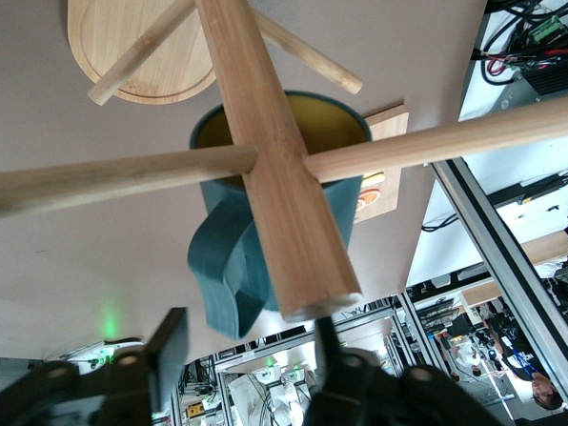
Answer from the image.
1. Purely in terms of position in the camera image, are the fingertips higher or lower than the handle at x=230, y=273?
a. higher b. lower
b
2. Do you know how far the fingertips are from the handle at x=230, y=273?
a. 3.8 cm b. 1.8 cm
a
